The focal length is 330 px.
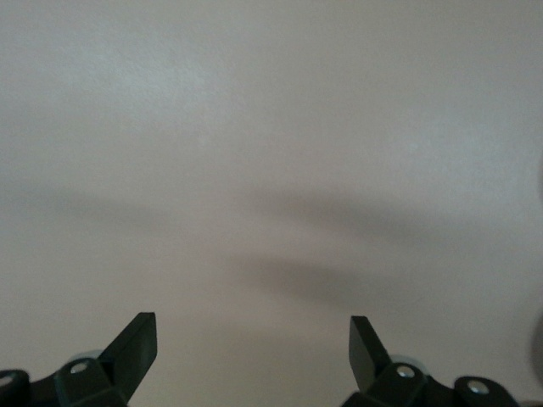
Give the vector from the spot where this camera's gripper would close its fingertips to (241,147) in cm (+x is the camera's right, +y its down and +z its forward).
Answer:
(-2.4, -12.5, 18.4)

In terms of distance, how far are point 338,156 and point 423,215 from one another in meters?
0.120

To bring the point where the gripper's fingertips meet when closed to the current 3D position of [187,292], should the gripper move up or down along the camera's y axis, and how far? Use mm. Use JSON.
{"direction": "down", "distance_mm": 35}

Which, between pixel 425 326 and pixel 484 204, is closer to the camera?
pixel 484 204

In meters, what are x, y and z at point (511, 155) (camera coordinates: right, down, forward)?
(0.264, -0.058, 0.363)

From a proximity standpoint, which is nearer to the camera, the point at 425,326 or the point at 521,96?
the point at 521,96

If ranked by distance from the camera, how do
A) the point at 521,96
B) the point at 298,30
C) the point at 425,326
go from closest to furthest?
the point at 298,30, the point at 521,96, the point at 425,326

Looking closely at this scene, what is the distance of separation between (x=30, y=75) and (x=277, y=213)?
0.935 ft

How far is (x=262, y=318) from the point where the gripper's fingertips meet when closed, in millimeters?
233

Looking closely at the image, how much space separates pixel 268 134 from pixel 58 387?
0.289 m

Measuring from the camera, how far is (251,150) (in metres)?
0.350

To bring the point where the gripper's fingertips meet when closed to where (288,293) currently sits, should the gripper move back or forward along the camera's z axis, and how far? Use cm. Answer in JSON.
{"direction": "forward", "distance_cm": 21.8}

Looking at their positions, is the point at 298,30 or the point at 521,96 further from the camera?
the point at 521,96

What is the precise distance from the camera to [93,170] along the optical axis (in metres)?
0.346

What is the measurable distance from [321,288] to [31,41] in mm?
394

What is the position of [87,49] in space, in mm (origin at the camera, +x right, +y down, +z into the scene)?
(-185, -157, 324)

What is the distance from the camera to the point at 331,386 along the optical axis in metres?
0.409

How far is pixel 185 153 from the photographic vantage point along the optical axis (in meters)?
0.347

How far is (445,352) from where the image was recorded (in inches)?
16.01

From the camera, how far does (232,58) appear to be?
13.05 inches

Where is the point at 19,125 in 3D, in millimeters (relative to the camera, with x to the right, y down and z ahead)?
(-261, -84, 334)

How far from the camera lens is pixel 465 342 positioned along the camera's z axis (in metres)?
0.406

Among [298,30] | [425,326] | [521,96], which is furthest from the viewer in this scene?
[425,326]

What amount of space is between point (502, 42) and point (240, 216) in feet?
1.085

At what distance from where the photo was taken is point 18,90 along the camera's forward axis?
0.328m

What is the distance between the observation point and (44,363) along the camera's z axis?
1.267ft

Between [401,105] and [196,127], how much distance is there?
0.716ft
